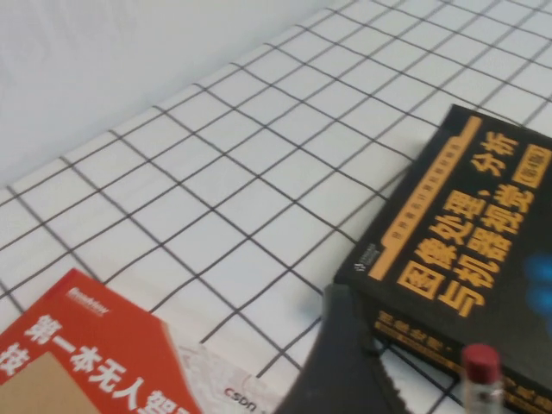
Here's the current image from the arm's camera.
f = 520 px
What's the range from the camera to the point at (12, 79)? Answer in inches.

~15.6 in

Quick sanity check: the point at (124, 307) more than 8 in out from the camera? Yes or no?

yes

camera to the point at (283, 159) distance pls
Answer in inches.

~17.5 in

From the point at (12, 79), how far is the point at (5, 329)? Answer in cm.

~18.9 cm

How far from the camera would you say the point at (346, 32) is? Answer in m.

~0.580 m

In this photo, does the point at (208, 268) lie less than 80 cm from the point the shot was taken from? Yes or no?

yes

